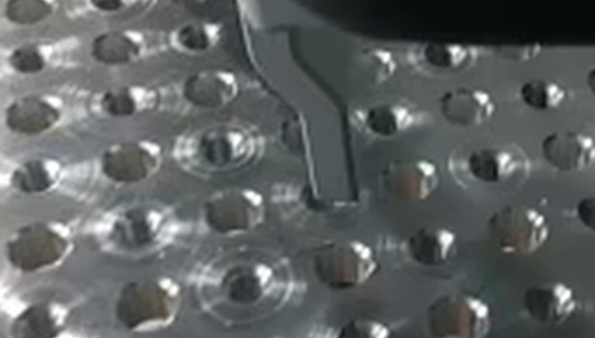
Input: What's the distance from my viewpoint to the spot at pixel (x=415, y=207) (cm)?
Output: 17.0 cm
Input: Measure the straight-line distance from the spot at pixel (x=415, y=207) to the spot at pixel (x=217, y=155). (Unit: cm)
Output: 3.5 cm
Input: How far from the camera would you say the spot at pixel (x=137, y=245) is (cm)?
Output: 16.8 cm
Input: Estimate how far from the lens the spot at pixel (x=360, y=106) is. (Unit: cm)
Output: 18.5 cm
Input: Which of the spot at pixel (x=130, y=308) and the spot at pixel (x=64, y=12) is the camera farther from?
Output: the spot at pixel (x=64, y=12)
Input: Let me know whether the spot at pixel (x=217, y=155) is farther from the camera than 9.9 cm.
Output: yep
